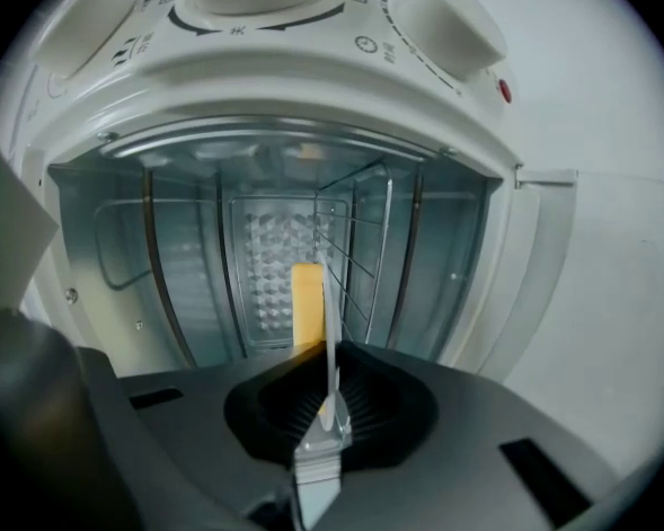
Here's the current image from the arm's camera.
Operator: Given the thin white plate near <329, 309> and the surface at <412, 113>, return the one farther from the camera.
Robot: thin white plate near <329, 309>
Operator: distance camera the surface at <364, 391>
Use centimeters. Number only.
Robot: 8
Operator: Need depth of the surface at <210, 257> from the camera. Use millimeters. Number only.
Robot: 280
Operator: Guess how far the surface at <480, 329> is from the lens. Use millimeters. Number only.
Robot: 83
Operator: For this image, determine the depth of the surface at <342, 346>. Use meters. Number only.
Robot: 0.10
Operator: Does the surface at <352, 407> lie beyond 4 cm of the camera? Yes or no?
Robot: yes
